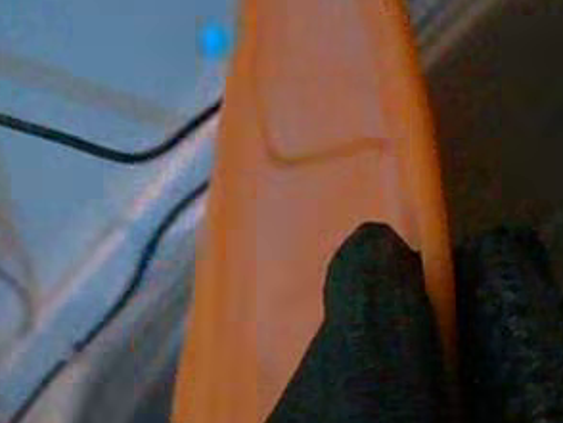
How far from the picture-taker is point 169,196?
0.484m

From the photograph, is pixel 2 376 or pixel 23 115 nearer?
pixel 23 115

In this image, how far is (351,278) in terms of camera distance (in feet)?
0.256

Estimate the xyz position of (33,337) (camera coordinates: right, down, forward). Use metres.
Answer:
(-0.167, 0.086, 0.543)

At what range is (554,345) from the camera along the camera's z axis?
0.067 meters

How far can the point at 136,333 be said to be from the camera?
1.496ft

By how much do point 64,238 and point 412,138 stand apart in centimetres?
44.9

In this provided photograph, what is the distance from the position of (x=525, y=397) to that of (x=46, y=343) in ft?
1.684

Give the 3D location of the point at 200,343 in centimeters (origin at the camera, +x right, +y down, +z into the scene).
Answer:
(-2.3, 3.8, 22.7)

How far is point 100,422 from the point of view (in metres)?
0.424

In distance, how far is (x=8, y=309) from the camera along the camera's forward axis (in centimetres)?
53.8

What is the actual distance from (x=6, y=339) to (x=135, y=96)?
0.209 metres

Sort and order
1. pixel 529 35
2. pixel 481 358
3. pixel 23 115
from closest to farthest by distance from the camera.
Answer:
1. pixel 481 358
2. pixel 529 35
3. pixel 23 115

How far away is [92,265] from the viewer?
51.7 centimetres

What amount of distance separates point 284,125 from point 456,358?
0.341ft

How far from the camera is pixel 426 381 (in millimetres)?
66

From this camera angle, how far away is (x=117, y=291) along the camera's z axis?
51.4 cm

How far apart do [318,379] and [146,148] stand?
0.418 meters

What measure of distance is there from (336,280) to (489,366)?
18 millimetres

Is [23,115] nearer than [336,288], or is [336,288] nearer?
[336,288]

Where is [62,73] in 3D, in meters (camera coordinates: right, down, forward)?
(-0.124, -0.079, 0.455)

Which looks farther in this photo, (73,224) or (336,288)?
(73,224)

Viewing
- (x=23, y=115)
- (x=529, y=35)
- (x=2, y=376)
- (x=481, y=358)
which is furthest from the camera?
(x=2, y=376)
